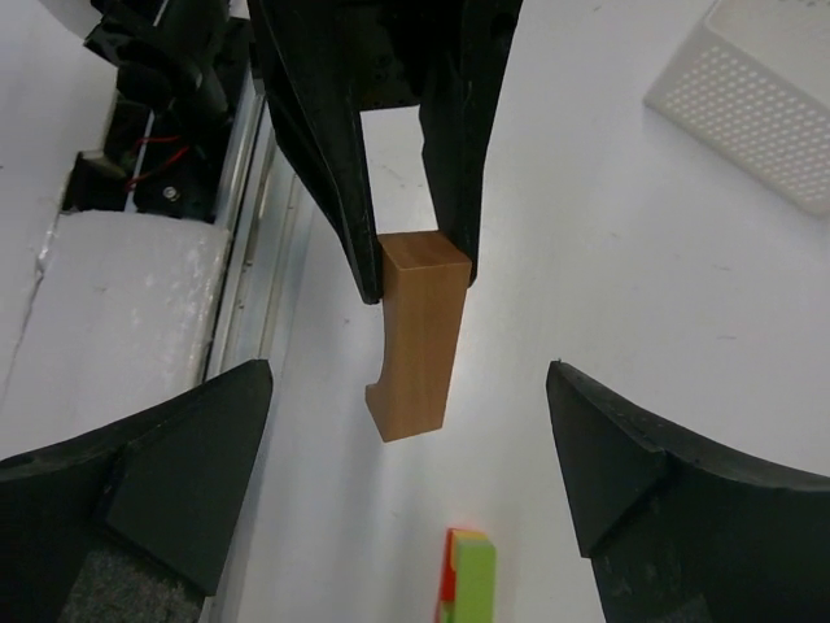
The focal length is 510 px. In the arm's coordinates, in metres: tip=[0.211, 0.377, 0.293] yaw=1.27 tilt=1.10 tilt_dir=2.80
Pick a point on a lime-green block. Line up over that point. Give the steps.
Lime-green block: at (474, 552)
Spot straight below the gripper: (403, 381)
Offset right in the image ≈ 0.055 m
Offset up in the image ≈ -0.097 m
Image right, in the arm's axes = (cos(yaw), sin(yaw)) = (cos(1.27), sin(1.27)) = (0.296, 0.955)
Image up, in the arm's axes = (-sin(yaw), cos(yaw)) = (-0.955, 0.296)
Move = offset right × image right + offset up × image up = 0.055 × (0.296, 0.955) + (-0.097) × (-0.955, 0.296) = (0.109, 0.024) m
Goal = tip + move = (0.211, 0.377) + (0.109, 0.024) = (0.320, 0.401) m
Length of the move = √(0.109² + 0.024²) = 0.112 m
Lined up already (within 0.02 m)? 0.112 ≥ 0.02, so no
